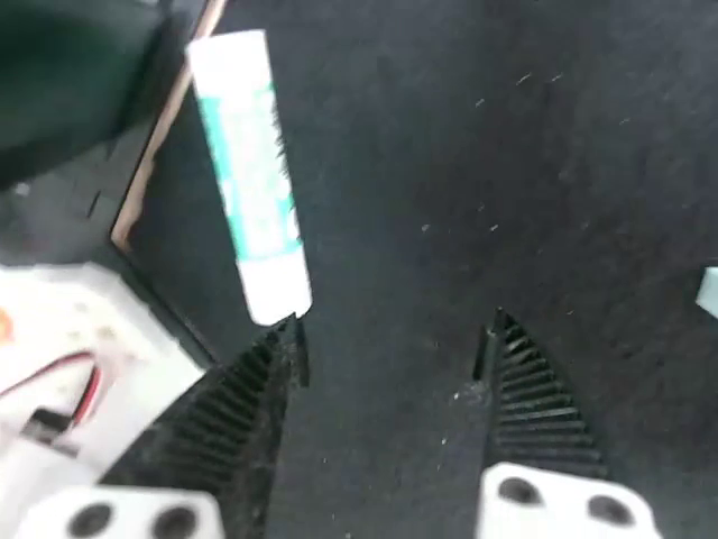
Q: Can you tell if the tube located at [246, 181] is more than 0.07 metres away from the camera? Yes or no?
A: yes
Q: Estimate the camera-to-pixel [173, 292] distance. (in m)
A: I'd estimate 0.175 metres.
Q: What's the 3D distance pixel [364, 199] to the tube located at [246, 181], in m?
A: I get 0.044 metres.
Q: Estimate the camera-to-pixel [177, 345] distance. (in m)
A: Maybe 0.179 metres.
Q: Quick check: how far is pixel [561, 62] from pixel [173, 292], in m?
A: That's roughly 0.148 metres.
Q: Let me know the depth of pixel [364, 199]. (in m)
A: That's 0.170 metres.
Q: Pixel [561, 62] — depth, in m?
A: Close to 0.162 metres.
